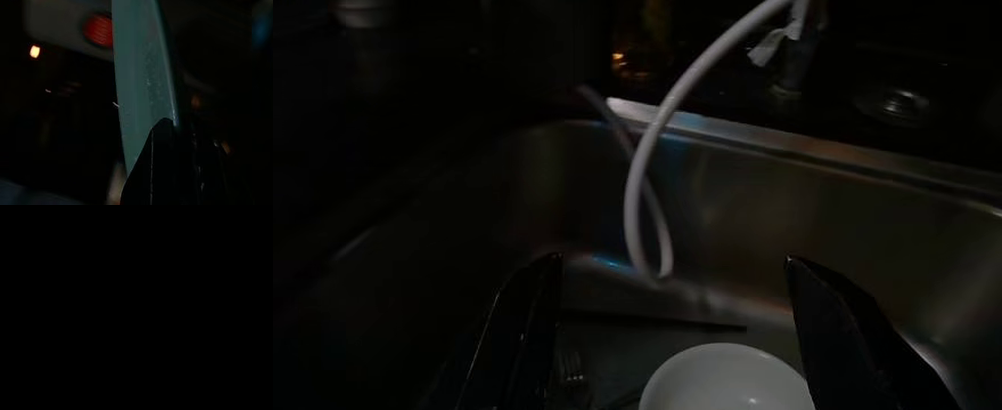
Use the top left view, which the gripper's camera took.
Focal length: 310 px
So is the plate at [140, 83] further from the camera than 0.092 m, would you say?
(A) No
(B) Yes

(B) Yes

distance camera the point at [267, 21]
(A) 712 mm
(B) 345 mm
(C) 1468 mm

(B) 345 mm

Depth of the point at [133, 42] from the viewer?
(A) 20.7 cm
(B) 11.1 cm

(A) 20.7 cm

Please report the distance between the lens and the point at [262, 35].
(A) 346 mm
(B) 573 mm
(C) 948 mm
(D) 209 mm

(A) 346 mm

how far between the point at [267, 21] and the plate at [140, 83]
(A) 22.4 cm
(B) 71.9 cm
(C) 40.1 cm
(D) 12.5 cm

(A) 22.4 cm

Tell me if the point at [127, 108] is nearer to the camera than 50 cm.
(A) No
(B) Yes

(B) Yes

